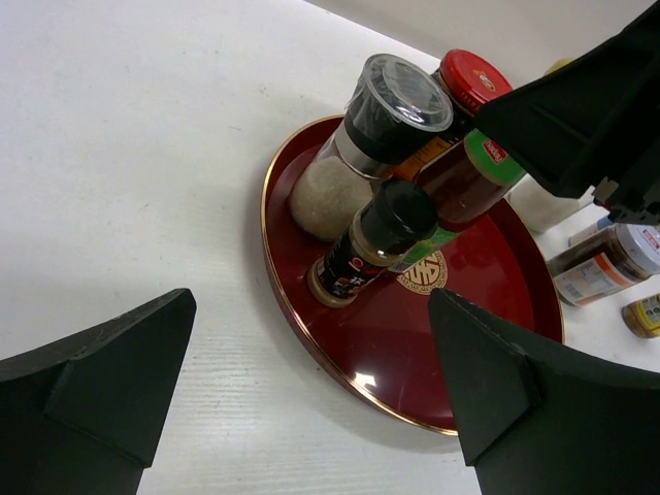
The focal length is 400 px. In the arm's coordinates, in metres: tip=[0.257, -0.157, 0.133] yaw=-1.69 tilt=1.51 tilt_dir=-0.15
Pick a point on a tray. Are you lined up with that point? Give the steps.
Tray: at (374, 344)
Where the gripper would land if lowered vertically: (224, 387)
Error right in the picture ≈ 0.104 m
Error up in the picture ≈ 0.044 m
Picture right, in the arm's axes = (cos(yaw), sin(yaw)) = (cos(-1.69), sin(-1.69)) = (-0.119, -0.993)
Picture up, in the arm's axes = (-sin(yaw), cos(yaw)) = (0.993, -0.119)
Move = error right × picture right + error up × picture up = 0.104 × (-0.119, -0.993) + 0.044 × (0.993, -0.119) = (0.031, -0.109) m
Goal = tip + move = (0.257, -0.157) + (0.031, -0.109) = (0.288, -0.266) m
Length of the move = √(0.031² + (-0.109)²) = 0.113 m
Lined up (within 0.02 m)? 0.113 ≥ 0.02, so no
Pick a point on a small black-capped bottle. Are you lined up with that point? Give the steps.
Small black-capped bottle: at (399, 219)
Where the gripper would land if lowered vertically: (224, 387)
Error right in the picture ≈ 0.056 m
Error up in the picture ≈ 0.066 m
Picture right, in the arm's axes = (cos(yaw), sin(yaw)) = (cos(-1.69), sin(-1.69)) = (-0.119, -0.993)
Picture up, in the arm's axes = (-sin(yaw), cos(yaw)) = (0.993, -0.119)
Move = error right × picture right + error up × picture up = 0.056 × (-0.119, -0.993) + 0.066 × (0.993, -0.119) = (0.059, -0.063) m
Goal = tip + move = (0.257, -0.157) + (0.059, -0.063) = (0.316, -0.220) m
Length of the move = √(0.059² + (-0.063)²) = 0.086 m
Lined up (within 0.02 m)? 0.086 ≥ 0.02, so no
